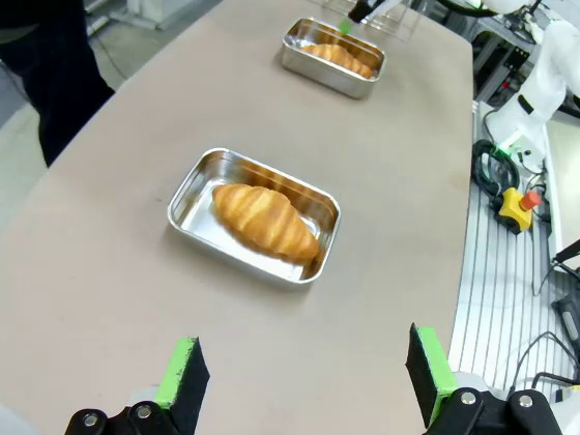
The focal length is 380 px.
Does the spot at (462, 348) sit beyond the 960 mm mark from the camera? Answer yes or no.
No
Estimate the distance from the camera to the spot at (433, 141). Roughly is fine.
652 mm
Of the spot at (401, 13) and the spot at (197, 268), which is a longer way from the camera?
The spot at (401, 13)
Is it the spot at (446, 300) or the spot at (389, 171) that's closer to the camera?
The spot at (446, 300)
